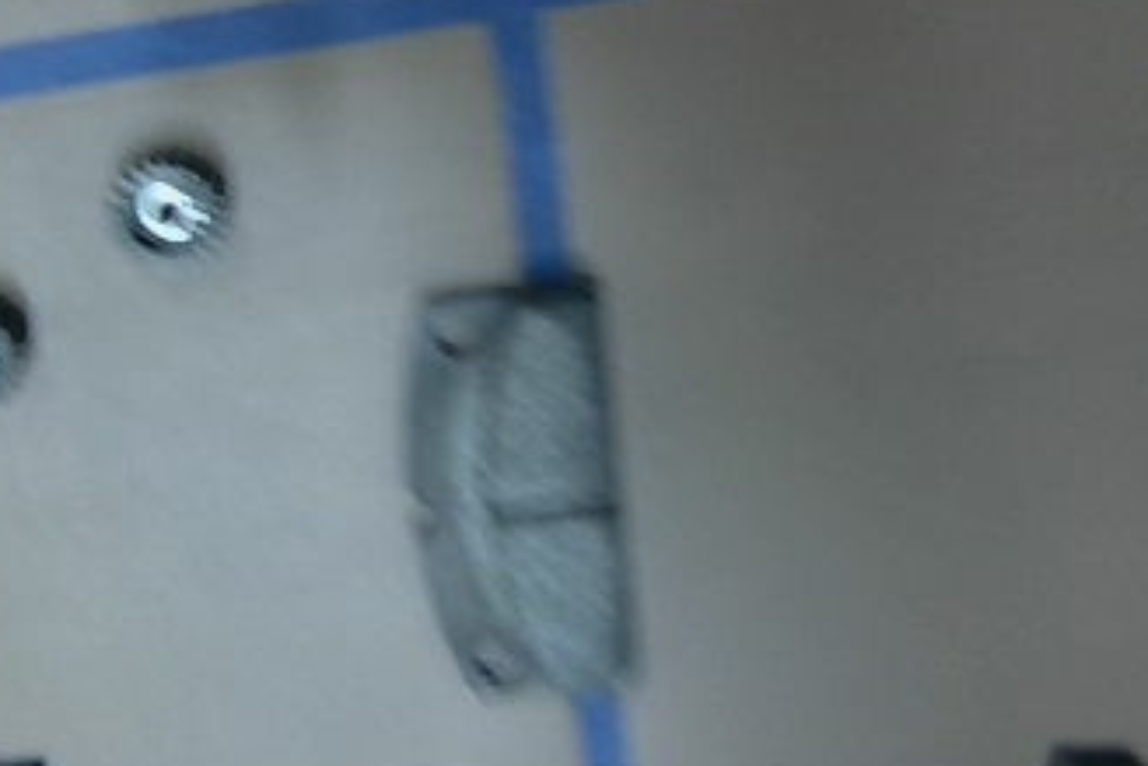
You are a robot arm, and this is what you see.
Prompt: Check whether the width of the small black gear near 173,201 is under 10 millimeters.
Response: No

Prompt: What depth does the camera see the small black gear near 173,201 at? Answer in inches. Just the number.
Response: 11.8

